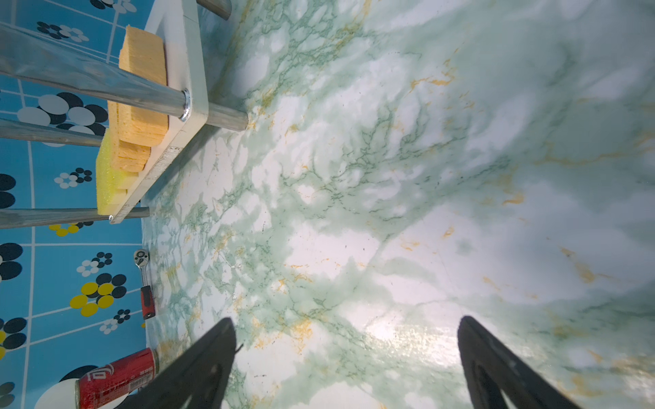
Tell me which of the spot at (526,139) and the spot at (92,75) sits nearer to the lens.
[A] the spot at (92,75)
[B] the spot at (526,139)
B
Depth reading at the spot at (83,235)?
[A] 58 cm
[B] 121 cm
A
What's the range from the camera to the spot at (132,35)?
[A] 25 cm
[B] 5 cm
[C] 12 cm
[D] 2 cm
A
Is the spot at (425,215) more than 40 cm from where the picture was taken?
[A] Yes
[B] No
B
Is the distance from the camera to the spot at (422,353) greater than the distance to the spot at (529,188)?
[A] Yes
[B] No
A
